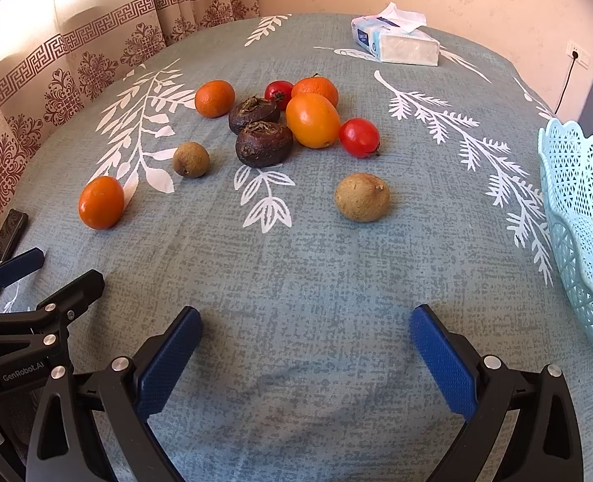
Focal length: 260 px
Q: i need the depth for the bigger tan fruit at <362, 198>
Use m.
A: 0.120 meters
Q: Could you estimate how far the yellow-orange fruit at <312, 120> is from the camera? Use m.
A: 0.155 meters
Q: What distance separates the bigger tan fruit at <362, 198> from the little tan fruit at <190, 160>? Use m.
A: 0.112 meters
